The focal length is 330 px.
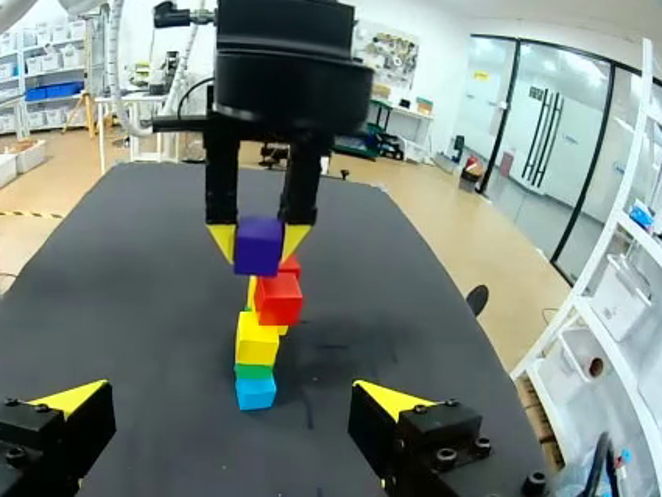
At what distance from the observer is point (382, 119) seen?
4.38 m

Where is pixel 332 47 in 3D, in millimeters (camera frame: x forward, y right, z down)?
(141, 7, -98)

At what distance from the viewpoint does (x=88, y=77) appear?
278.9 cm

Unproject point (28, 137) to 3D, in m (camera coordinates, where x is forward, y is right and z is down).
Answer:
(2.757, -3.765, -1.600)

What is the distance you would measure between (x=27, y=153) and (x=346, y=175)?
3.08 metres

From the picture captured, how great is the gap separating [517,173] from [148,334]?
4489mm

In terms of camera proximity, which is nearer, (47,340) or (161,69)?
(47,340)

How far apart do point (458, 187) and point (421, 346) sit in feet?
13.77

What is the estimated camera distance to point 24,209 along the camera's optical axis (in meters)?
1.56

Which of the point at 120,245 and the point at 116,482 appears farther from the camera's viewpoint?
the point at 120,245

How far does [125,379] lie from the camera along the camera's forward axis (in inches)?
9.71

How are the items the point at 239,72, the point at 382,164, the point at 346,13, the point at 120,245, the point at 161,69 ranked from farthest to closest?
the point at 382,164 > the point at 161,69 > the point at 120,245 > the point at 346,13 > the point at 239,72

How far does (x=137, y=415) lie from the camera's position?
22.2 centimetres

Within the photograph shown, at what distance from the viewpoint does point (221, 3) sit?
0.385ft

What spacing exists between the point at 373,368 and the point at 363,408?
10.69 inches

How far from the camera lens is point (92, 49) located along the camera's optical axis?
261.3 centimetres

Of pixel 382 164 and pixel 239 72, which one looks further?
pixel 382 164

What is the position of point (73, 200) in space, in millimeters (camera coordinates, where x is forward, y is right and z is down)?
(1807, -1789, -389)

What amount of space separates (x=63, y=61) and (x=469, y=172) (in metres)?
5.52

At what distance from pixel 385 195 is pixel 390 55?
4.14 m

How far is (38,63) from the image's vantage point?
2.44 m

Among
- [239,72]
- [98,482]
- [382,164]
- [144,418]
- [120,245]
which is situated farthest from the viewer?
[382,164]

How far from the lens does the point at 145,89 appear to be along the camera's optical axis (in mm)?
1845
